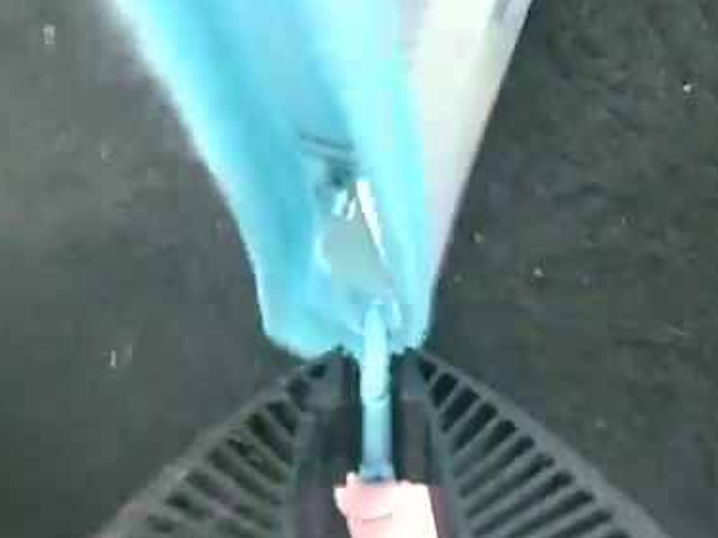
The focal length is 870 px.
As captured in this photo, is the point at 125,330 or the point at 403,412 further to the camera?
the point at 125,330

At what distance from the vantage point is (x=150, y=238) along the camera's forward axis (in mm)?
179

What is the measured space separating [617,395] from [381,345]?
0.062 m

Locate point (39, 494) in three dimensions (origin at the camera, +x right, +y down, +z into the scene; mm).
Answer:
(-57, 41, 164)

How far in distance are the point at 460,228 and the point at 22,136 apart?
0.300ft

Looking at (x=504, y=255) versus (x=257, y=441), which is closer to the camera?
(x=257, y=441)

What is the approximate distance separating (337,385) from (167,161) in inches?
3.18

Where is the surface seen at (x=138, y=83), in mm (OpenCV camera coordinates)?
(-46, -39, 189)

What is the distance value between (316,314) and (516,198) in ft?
0.175

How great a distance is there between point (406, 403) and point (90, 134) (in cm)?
10.0

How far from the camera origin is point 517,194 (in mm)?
184

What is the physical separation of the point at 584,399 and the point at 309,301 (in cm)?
5.9

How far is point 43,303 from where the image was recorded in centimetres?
17.5

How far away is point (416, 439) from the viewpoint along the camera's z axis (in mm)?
121

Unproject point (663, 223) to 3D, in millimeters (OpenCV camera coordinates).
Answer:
(65, -10, 182)

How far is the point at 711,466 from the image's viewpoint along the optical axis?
0.546ft

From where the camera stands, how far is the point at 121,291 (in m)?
0.176

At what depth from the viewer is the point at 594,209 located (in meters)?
0.183

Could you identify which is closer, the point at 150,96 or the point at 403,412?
the point at 403,412

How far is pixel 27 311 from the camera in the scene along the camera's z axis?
6.85 inches

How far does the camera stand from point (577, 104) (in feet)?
0.623
